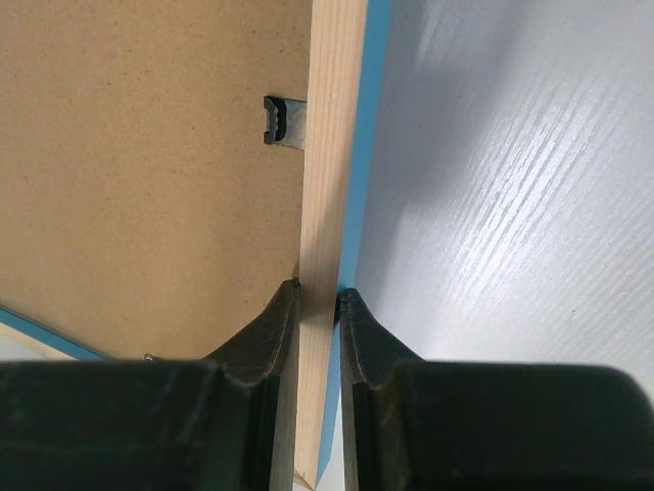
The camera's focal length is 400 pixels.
- please estimate depth for the point at (272, 79)
Answer in a sentence.
- The depth of the point at (272, 79) is 148mm.
- depth from camera for the point at (404, 327)
Answer in a sentence.
- Seen from the camera, the point at (404, 327) lies at a depth of 208mm.
- Report the depth value at the point at (611, 60). Answer in a sentence.
- The depth of the point at (611, 60) is 130mm.
- Which of these is closer to the viewer: the point at (208, 74) or the point at (45, 166)? Answer in a sentence.
- From the camera's viewpoint, the closer of the point at (208, 74) and the point at (45, 166) is the point at (208, 74).
- camera to the point at (488, 312) distance pls
Answer in a sentence.
- The z-distance from the camera to the point at (488, 312) is 190mm.
- At what distance from the camera does the point at (143, 258) appear? Answer in a sentence.
- The distance between the camera and the point at (143, 258) comes out to 221mm.
- How far is the point at (404, 327) from the point at (208, 74)? Tell me briefly.
- Straight-line distance, the point at (404, 327) to the point at (208, 74): 149mm.
